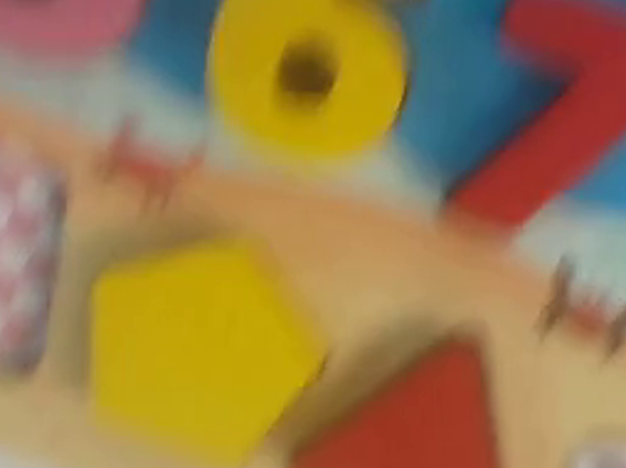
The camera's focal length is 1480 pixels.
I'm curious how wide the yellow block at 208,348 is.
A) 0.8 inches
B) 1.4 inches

B)

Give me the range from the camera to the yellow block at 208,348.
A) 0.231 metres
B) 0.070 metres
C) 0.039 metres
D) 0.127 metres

A)

